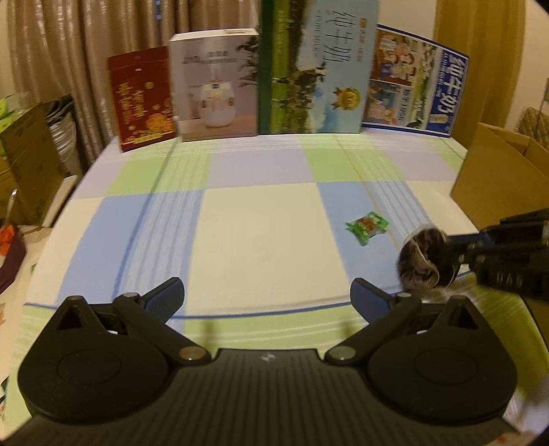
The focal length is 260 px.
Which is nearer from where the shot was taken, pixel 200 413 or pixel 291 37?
pixel 200 413

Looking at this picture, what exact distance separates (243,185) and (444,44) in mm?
652

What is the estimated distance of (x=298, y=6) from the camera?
0.288 m

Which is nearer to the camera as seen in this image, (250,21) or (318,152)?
(318,152)

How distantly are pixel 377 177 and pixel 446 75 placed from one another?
356 millimetres

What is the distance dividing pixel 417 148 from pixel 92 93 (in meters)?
1.480

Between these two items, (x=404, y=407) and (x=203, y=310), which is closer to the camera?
(x=404, y=407)

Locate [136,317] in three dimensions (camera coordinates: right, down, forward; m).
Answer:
(-0.045, 0.035, 0.075)

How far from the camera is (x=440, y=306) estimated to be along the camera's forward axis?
0.079m

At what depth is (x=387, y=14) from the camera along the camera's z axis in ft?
1.861

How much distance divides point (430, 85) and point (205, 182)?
0.515 metres

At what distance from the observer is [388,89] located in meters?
0.441

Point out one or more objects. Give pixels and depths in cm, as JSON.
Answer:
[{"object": "red box", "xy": [142, 100], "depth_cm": 35.8}, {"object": "humidifier box", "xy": [214, 84], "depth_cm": 36.2}]

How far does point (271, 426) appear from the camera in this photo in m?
0.037

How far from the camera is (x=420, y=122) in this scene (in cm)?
49.0

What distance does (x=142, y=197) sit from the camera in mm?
309

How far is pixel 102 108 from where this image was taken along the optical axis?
1.087 meters

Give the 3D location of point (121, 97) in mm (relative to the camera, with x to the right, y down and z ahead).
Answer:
(-239, -196, 338)
